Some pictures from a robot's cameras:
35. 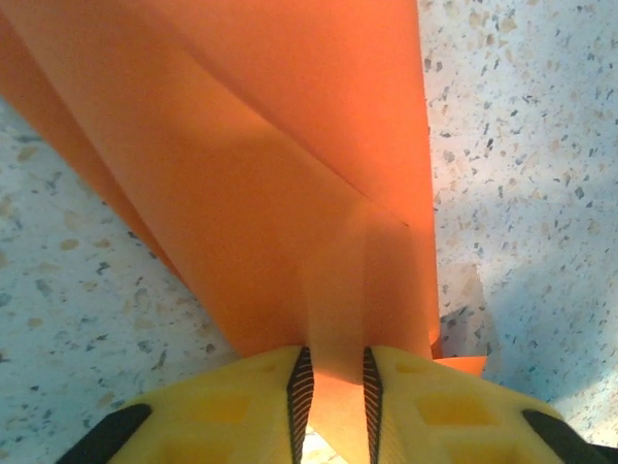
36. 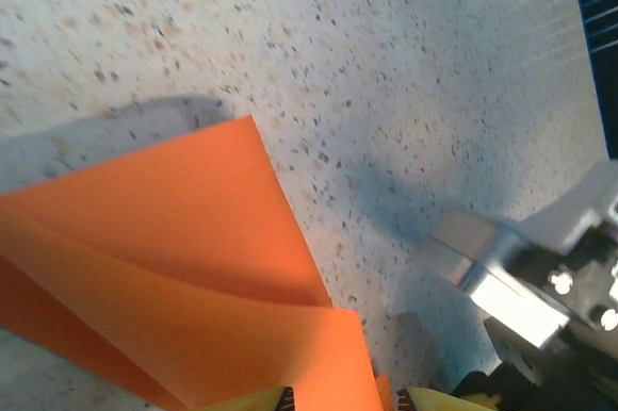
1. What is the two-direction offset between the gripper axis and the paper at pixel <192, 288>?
3.9 cm to the left, then 1.7 cm up
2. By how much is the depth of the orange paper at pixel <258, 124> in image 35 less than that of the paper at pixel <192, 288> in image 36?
3.2 cm
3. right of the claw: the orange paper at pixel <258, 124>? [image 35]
no
